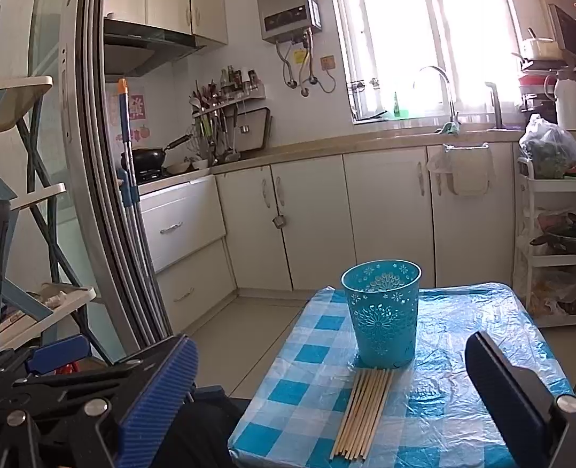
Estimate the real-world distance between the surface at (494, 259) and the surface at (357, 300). 107.4 cm
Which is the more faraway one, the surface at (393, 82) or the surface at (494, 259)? the surface at (393, 82)
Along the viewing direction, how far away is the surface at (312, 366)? 55.7 cm
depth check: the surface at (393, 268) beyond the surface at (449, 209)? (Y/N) N
